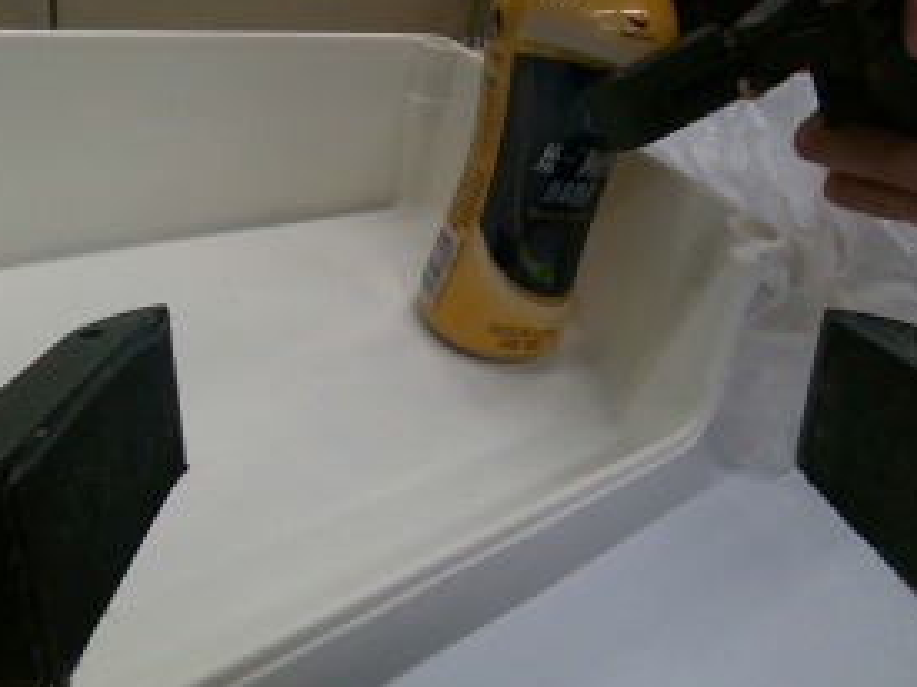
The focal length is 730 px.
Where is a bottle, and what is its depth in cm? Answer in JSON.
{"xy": [581, 11], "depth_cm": 21.1}
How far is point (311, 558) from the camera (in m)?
0.197
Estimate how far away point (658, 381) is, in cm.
24.6
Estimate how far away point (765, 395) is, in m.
0.297
